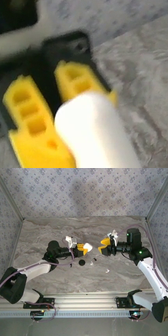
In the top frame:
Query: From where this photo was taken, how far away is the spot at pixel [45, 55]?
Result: 208 mm
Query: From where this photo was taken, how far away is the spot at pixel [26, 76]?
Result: 200 mm
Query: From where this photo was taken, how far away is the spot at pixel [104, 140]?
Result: 138 mm
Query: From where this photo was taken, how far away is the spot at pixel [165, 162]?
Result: 449 mm
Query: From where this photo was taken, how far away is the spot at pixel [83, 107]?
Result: 140 mm
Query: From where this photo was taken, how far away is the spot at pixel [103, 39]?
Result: 839 mm
